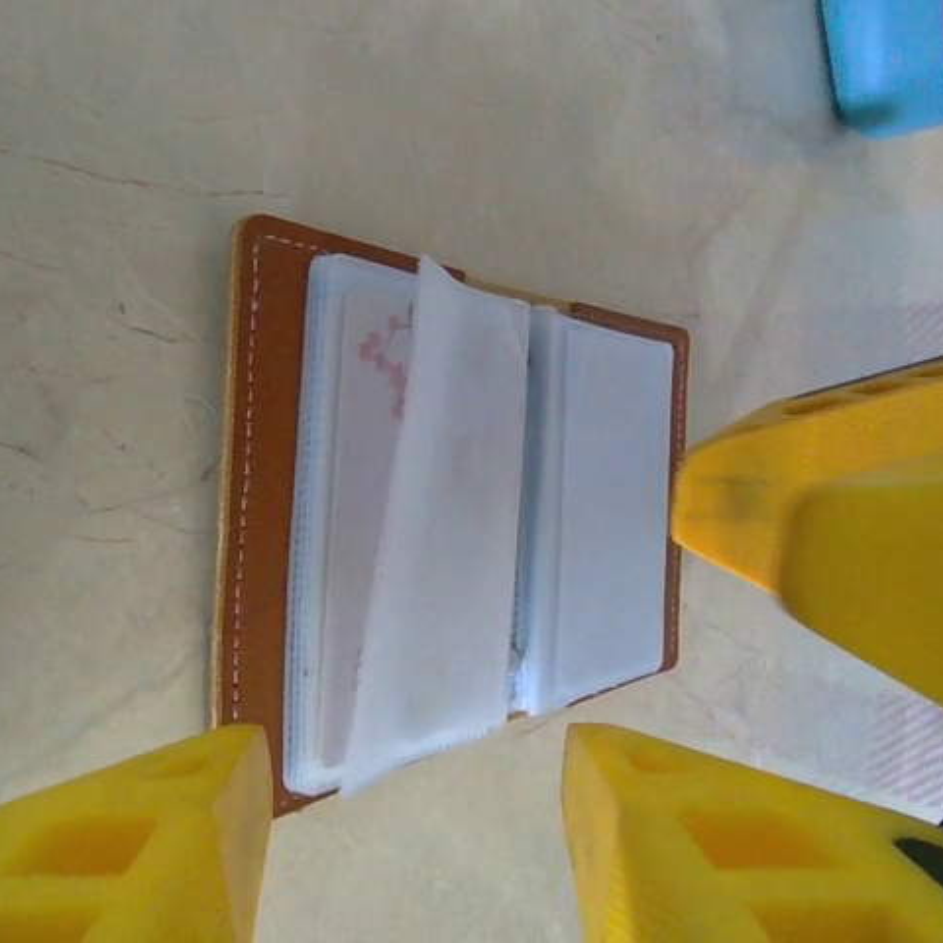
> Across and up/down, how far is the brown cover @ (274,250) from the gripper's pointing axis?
2.3 cm left, 5.0 cm up
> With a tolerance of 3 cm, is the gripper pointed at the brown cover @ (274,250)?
No
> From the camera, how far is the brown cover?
12.6 cm
